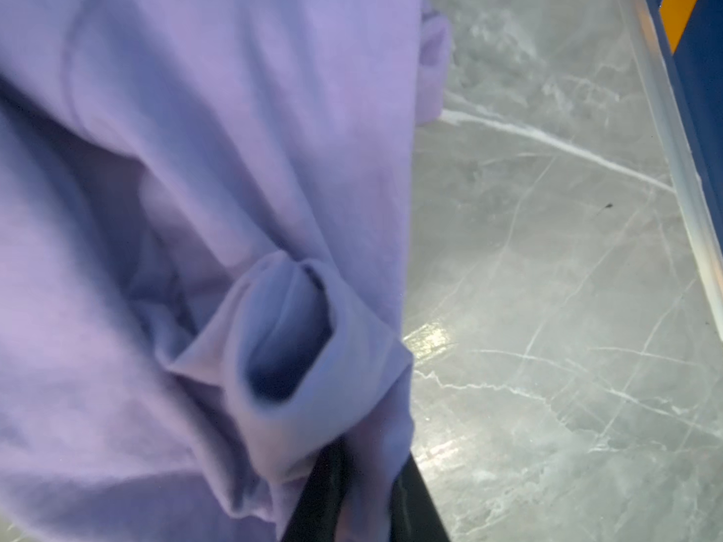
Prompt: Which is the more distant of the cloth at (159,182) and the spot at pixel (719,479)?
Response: the spot at pixel (719,479)

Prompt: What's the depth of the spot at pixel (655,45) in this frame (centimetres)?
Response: 20.7cm

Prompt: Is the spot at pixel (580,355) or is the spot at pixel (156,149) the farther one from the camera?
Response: the spot at pixel (580,355)

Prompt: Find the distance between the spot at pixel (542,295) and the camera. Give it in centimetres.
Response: 15.8cm

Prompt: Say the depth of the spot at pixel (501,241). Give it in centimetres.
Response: 15.4cm

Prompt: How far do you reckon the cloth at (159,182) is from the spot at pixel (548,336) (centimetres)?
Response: 17.0cm

